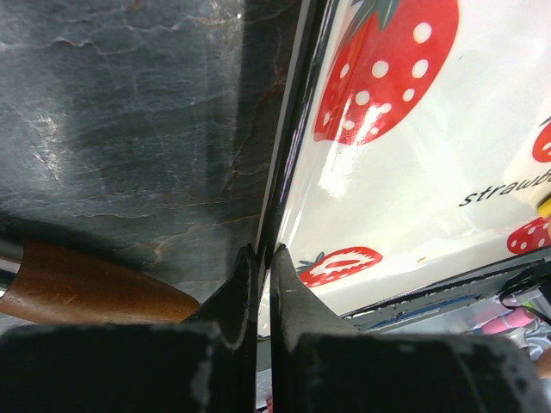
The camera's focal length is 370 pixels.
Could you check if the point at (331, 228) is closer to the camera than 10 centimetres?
No.

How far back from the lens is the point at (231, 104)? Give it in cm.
9.7

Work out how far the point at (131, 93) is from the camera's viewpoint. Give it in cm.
8.4

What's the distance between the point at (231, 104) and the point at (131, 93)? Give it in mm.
25

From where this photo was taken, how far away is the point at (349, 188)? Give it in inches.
5.8

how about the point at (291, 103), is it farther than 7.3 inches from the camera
No.

